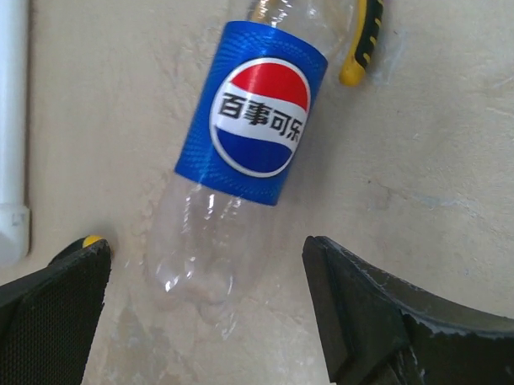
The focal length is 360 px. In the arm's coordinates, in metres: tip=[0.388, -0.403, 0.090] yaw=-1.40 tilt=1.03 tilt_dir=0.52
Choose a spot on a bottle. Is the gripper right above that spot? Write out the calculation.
Bottle: at (213, 220)
Going straight down, the gripper lands at: (278, 237)
Gap right in the picture: about -0.013 m
Gap up in the picture: about 0.009 m
Picture right, in the arm's axes = (cos(yaw), sin(yaw)) = (cos(-1.40), sin(-1.40)) = (0.170, -0.985)
Picture up, in the arm's axes = (-sin(yaw), cos(yaw)) = (0.985, 0.170)
Move = gap right * picture right + gap up * picture up = -0.013 * (0.170, -0.985) + 0.009 * (0.985, 0.170) = (0.007, 0.014) m
Target = tip + move = (0.388, -0.403) + (0.007, 0.014) = (0.395, -0.389) m
Distance to move = sqrt(0.007^2 + 0.014^2) = 0.016 m
Lined up (within 0.02 m)? 0.016 < 0.02, so yes
